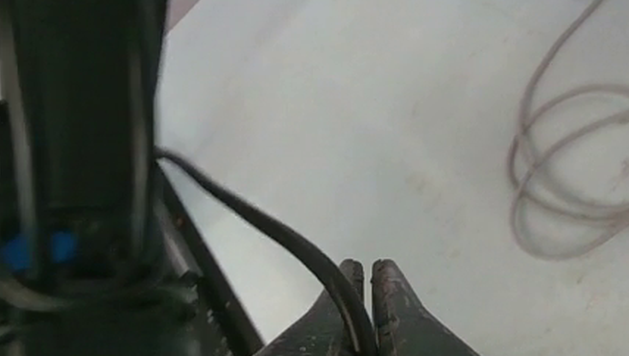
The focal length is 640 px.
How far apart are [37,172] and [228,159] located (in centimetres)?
41.8

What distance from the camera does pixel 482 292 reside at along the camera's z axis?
40.1 cm

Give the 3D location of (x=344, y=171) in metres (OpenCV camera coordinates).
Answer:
(0.025, -0.005, 0.508)

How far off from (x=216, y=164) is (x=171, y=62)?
0.171 metres

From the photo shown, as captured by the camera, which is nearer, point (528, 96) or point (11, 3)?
point (11, 3)

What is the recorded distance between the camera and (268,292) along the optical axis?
49.8 cm

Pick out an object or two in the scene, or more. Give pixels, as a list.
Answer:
- cord (288, 239)

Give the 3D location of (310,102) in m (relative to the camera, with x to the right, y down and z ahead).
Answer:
(-0.002, -0.066, 0.564)

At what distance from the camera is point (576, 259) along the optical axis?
1.232 feet

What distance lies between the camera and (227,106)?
62.5cm

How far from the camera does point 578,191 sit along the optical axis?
393 millimetres

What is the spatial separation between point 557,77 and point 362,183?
16.4 cm

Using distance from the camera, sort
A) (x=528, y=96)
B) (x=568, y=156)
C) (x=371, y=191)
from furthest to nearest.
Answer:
1. (x=371, y=191)
2. (x=528, y=96)
3. (x=568, y=156)

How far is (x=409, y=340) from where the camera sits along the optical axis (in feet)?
0.298

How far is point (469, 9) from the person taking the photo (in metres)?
0.509

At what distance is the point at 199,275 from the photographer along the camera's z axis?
0.550 metres

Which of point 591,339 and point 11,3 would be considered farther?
point 591,339

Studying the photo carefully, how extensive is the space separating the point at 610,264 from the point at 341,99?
0.868 ft
